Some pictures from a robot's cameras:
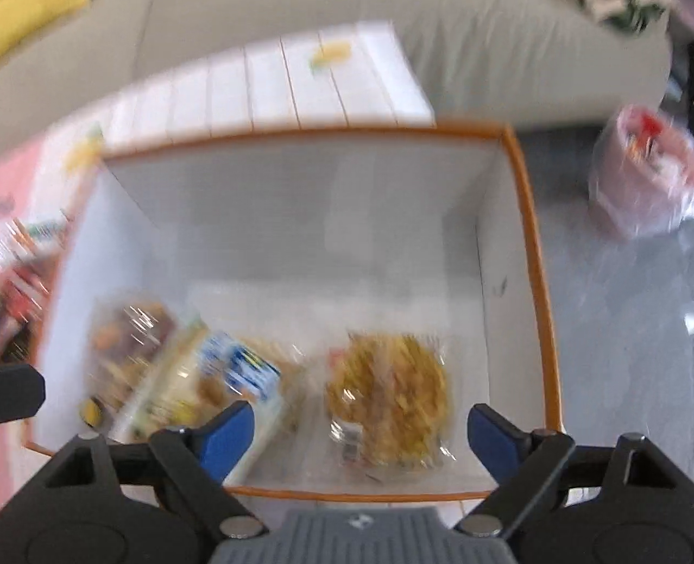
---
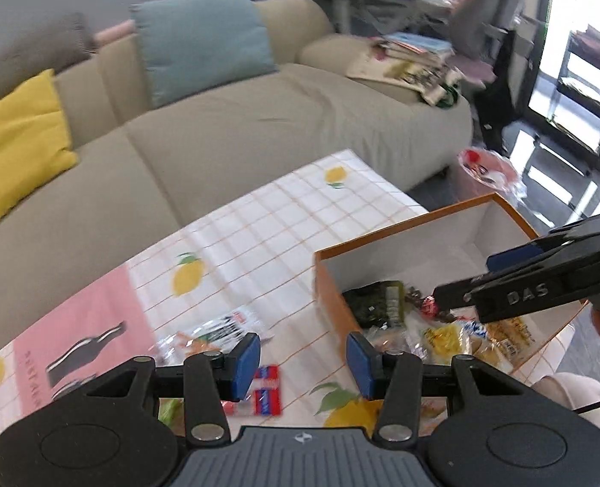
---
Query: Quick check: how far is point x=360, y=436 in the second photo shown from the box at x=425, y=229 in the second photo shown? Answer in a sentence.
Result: Point x=360, y=436 in the second photo shown and the box at x=425, y=229 in the second photo shown sit about 0.366 metres from each other.
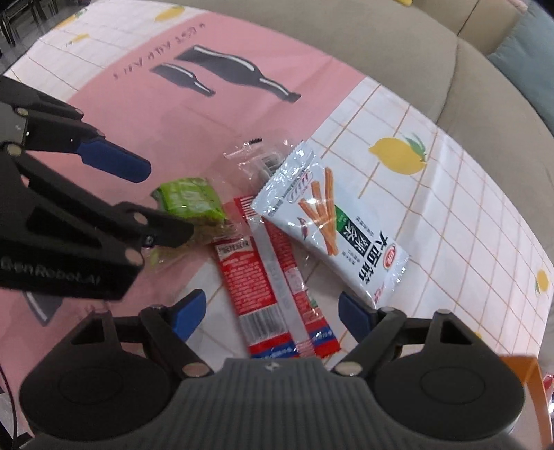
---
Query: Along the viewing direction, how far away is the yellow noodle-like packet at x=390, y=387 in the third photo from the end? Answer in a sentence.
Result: The camera is separated from the yellow noodle-like packet at x=390, y=387 in the third photo from the end by 0.253 metres.
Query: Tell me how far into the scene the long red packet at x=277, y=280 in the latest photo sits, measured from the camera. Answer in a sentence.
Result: The long red packet at x=277, y=280 in the latest photo has a depth from the camera of 0.175 metres.
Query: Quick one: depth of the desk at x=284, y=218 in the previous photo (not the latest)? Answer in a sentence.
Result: Looking through the camera, the desk at x=284, y=218 in the previous photo (not the latest) is about 0.531 metres away.
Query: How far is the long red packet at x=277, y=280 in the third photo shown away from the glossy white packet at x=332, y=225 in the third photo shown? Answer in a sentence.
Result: Between the long red packet at x=277, y=280 in the third photo shown and the glossy white packet at x=332, y=225 in the third photo shown, the distance is 0.053 metres.
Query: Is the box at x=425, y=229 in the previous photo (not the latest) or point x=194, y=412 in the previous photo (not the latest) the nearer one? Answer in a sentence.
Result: In the comparison between the box at x=425, y=229 in the previous photo (not the latest) and point x=194, y=412 in the previous photo (not the latest), the closer to the camera is point x=194, y=412 in the previous photo (not the latest).
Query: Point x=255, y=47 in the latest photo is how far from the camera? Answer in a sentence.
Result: Relative to the camera, point x=255, y=47 in the latest photo sits at a depth of 0.273 metres.
